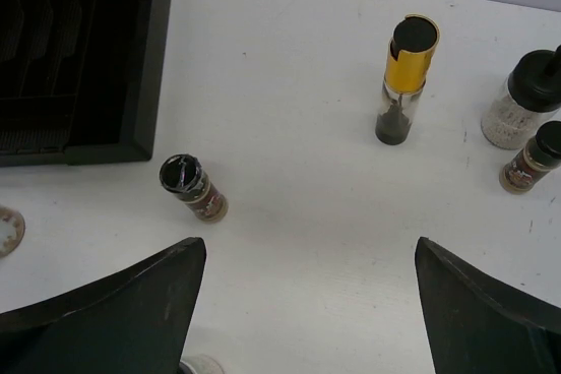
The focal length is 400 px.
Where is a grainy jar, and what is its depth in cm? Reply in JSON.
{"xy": [543, 81], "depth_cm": 39.5}
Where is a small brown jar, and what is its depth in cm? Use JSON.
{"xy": [554, 143], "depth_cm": 37.7}
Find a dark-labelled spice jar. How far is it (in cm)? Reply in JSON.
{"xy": [184, 178], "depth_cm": 37.9}
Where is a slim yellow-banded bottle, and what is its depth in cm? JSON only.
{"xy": [417, 36], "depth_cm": 34.4}
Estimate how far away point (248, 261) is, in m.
0.457
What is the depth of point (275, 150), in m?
0.502
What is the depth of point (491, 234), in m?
0.457
